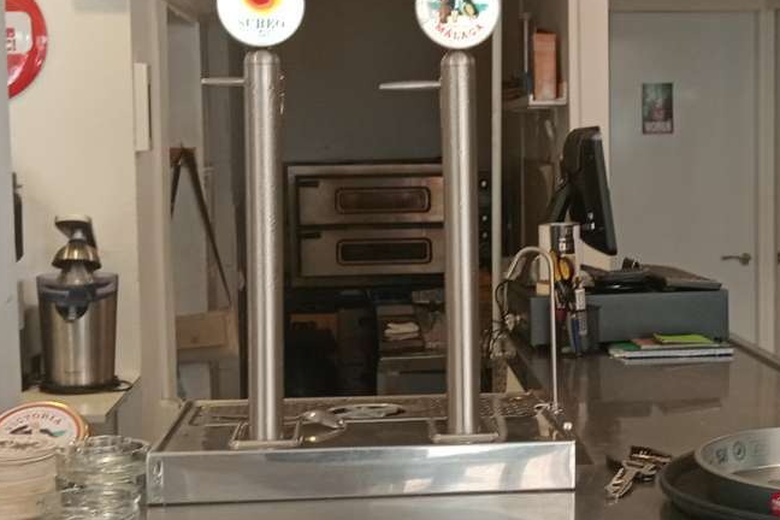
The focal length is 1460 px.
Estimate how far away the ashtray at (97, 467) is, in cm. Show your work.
Opposite edges: (58, 462), (146, 466)
Physical size ≈ 8.9 cm
Size in pixels = √((146 − 58)² + (466 − 462)²) = 88 px
Depth = focal length × physical size ÷ size in pixels = 1460 × 8.9 ÷ 88 = 147.7 cm
